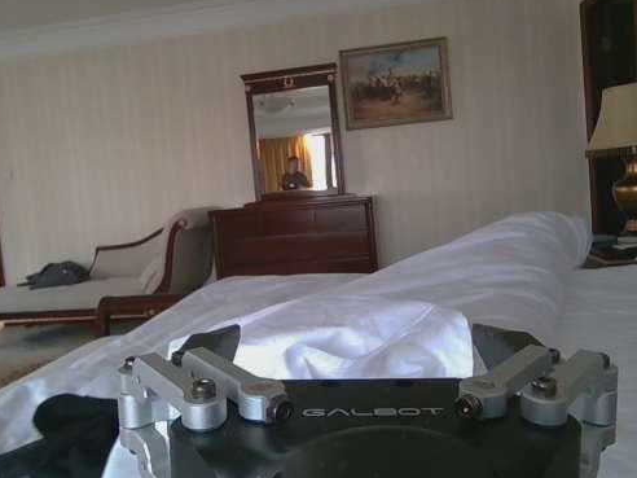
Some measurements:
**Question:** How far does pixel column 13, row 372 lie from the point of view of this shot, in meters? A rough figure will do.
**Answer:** About 3.2 metres

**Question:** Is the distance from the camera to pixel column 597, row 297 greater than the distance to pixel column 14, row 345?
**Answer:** No

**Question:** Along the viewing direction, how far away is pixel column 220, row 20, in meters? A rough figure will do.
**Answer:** About 3.9 metres

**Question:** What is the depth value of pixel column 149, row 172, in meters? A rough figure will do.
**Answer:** About 4.2 metres

